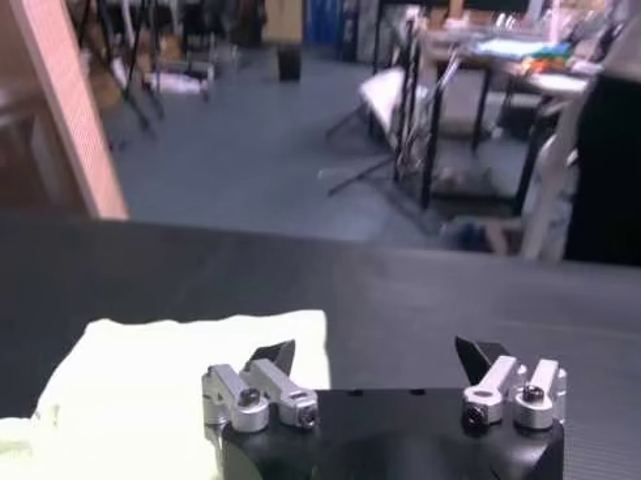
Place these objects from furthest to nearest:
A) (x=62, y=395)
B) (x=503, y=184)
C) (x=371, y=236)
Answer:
(x=503, y=184) → (x=371, y=236) → (x=62, y=395)

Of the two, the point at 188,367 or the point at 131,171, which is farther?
the point at 131,171

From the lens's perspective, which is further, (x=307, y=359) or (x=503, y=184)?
(x=503, y=184)

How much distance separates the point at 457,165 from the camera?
2.805 m

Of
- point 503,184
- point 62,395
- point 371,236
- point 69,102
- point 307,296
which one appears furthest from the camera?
point 503,184

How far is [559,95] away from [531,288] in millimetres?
966

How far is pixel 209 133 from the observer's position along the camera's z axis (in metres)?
3.300

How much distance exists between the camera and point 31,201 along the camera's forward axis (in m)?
1.147

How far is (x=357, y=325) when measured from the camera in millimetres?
323

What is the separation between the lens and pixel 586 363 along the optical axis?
11.26 inches

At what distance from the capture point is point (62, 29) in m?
1.070

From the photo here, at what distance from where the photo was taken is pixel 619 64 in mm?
598

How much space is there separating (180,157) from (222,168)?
0.356 m

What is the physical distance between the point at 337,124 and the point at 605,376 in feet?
10.490

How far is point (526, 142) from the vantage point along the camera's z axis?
3223 millimetres

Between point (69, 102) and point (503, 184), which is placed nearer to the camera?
point (69, 102)

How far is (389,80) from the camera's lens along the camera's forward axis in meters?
3.048

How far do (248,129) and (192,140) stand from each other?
447 mm

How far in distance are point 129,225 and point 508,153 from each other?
3072 mm

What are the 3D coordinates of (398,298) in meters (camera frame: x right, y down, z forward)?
(0.065, 0.048, 0.349)

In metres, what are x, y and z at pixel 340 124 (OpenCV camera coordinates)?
(0.157, -0.884, 3.311)

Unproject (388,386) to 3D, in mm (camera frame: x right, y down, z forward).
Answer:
(44, 95, 275)

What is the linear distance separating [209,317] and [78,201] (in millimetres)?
851
